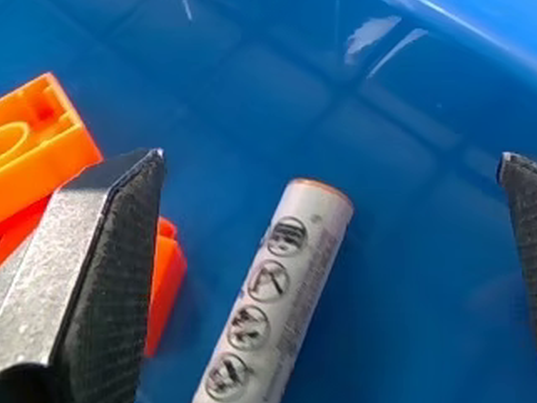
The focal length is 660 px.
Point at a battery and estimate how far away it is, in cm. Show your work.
Position in the image: (243, 385)
Edge pixels: (238, 299), (306, 326)
Apparent size = sqrt((306 - 238)**2 + (326 - 299)**2) = 73 px
True size ~ 1.4 cm
Depth = focal length * true size / apparent size = 660 * 1.4 / 73 = 12.7 cm
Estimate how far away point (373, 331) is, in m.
0.127
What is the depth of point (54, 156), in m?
0.132
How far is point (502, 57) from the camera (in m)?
0.154
